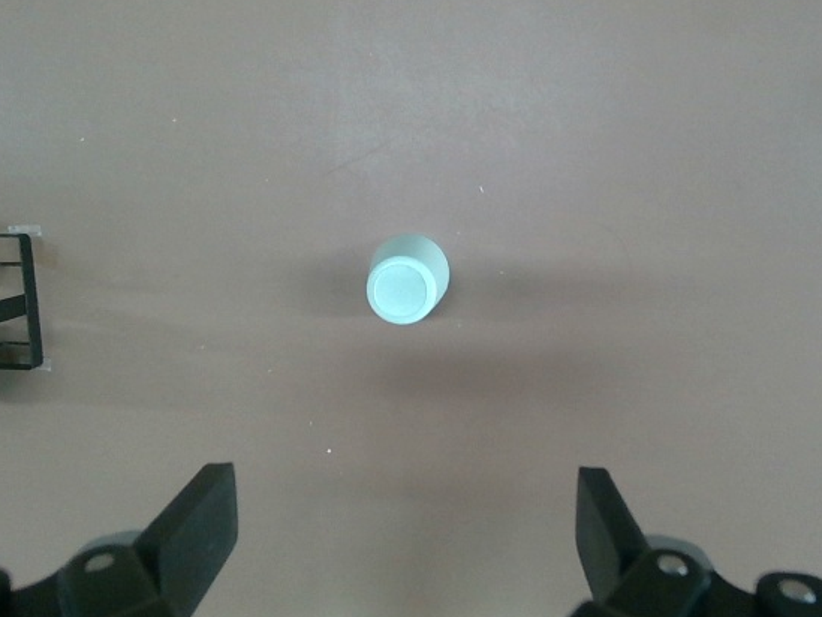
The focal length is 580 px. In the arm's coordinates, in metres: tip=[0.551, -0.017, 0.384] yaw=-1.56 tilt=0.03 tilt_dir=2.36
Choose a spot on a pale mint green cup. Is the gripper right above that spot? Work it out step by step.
Pale mint green cup: pixel (406, 283)
Going straight down, the gripper lands at: (442, 288)
Error right in the image ≈ -0.028 m
Error up in the image ≈ 0.009 m
Image right, in the arm's axes = (cos(yaw), sin(yaw)) = (cos(-1.56), sin(-1.56)) = (0.011, -1.000)
Image up, in the arm's axes = (-sin(yaw), cos(yaw)) = (1.000, 0.011)
Move = error right × image right + error up × image up = -0.028 × (0.011, -1.000) + 0.009 × (1.000, 0.011) = (0.009, 0.028) m
Goal = tip + move = (0.551, -0.017) + (0.009, 0.028) = (0.560, 0.011) m
Length of the move = √(0.009² + 0.028²) = 0.029 m
Lined up (within 0.02 m)? 0.029 ≥ 0.02, so no
